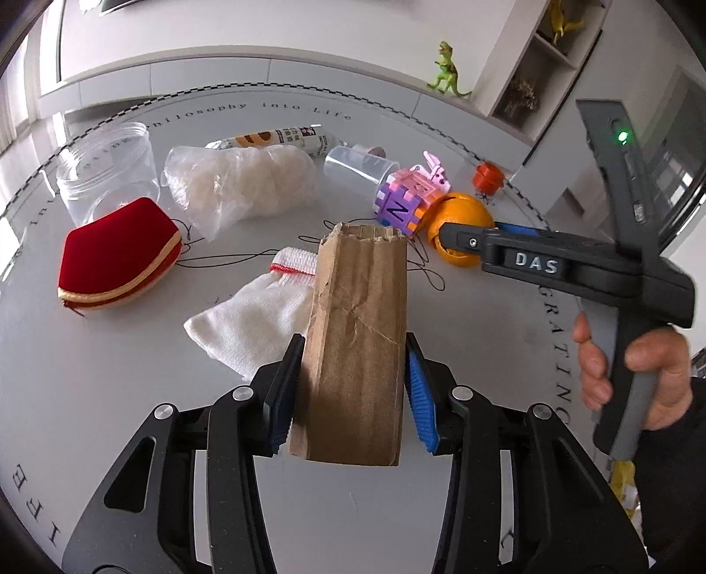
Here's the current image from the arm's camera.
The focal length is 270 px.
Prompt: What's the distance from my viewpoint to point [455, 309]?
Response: about 18.5 centimetres

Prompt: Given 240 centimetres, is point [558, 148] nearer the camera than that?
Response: yes

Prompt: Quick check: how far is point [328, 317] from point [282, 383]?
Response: about 3.1 centimetres

